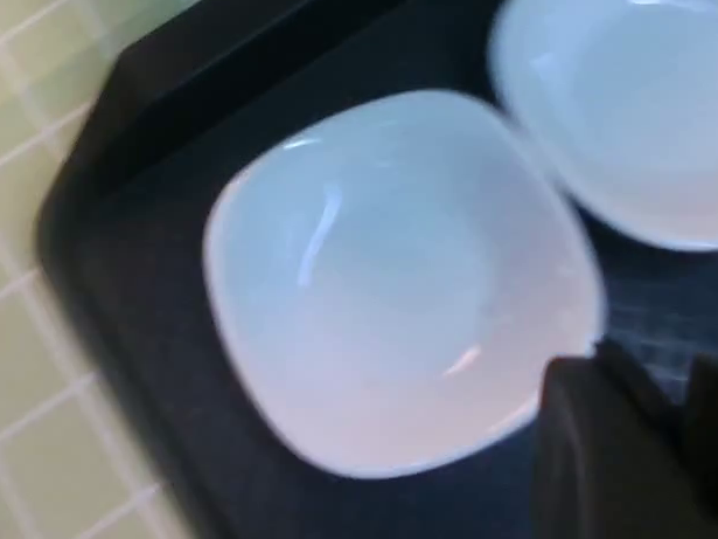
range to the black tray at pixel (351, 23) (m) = 0.401
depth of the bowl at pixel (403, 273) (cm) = 37.1
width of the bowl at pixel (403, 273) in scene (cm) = 12.2
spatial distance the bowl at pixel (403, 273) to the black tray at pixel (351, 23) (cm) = 9.7
